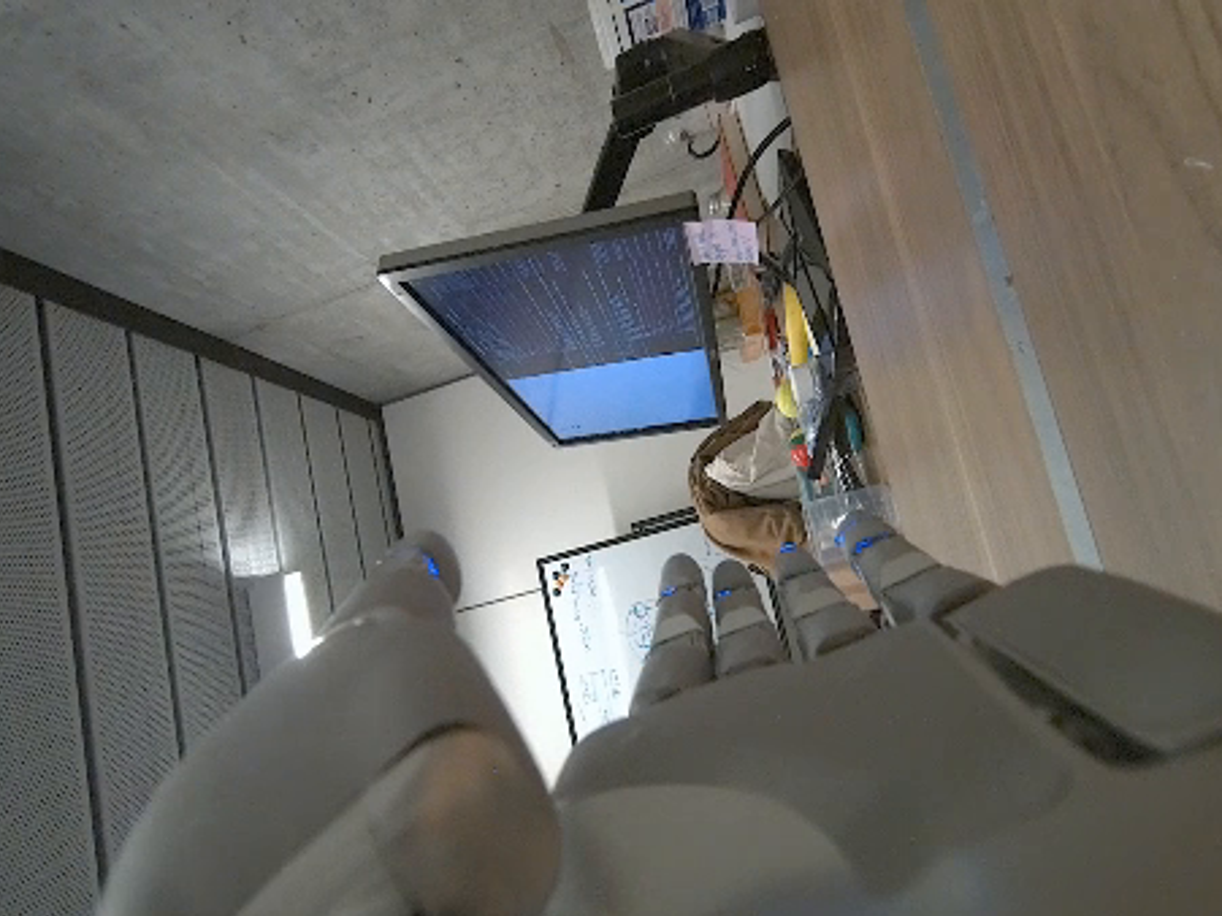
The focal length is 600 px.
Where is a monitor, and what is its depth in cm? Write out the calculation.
Pixel: (564, 302)
Endpoints: (452, 345), (710, 308)
Size in pixels = √((710 − 452)² + (345 − 308)²) = 261 px
Physical size ≈ 35.9 cm
Distance from the camera = focal length × physical size / size in pixels = 600 × 35.9 / 261 = 82.5 cm
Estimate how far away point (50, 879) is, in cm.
115.3
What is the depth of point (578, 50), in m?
1.199
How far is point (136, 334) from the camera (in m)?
1.561
